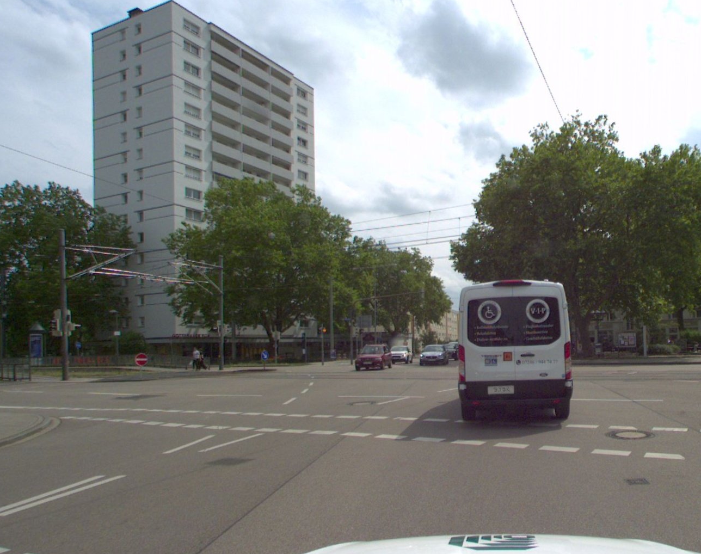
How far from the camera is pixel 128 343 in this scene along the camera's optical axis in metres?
67.3

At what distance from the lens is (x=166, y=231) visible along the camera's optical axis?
249ft

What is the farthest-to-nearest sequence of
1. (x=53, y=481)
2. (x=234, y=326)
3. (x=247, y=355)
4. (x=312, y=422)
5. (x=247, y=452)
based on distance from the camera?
(x=247, y=355)
(x=234, y=326)
(x=312, y=422)
(x=247, y=452)
(x=53, y=481)

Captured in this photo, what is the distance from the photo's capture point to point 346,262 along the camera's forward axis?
66.3m

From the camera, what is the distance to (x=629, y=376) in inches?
664

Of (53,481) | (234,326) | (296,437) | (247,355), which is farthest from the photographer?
(247,355)

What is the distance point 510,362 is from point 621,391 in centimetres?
624

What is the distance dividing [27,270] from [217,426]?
72909mm

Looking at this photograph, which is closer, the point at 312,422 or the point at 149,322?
the point at 312,422

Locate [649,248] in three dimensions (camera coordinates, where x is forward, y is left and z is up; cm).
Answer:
(3388, -2104, 219)

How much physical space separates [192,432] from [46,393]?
1689 centimetres

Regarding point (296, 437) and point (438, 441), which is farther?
point (296, 437)

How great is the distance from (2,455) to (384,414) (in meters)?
6.35

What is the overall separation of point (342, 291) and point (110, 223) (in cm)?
3107

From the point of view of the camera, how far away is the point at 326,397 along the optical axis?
15772 millimetres

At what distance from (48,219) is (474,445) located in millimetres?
72789

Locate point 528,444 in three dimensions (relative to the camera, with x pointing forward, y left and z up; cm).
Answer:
(683, -246, -230)

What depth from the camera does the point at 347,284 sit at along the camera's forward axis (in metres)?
69.0

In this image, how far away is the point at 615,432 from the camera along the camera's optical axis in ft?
23.5

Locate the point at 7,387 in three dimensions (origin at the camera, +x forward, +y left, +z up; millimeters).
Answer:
(30486, 16022, -5576)

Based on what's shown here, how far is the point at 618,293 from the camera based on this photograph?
149ft

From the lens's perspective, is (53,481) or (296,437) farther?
(296,437)

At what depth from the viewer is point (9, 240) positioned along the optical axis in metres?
74.1
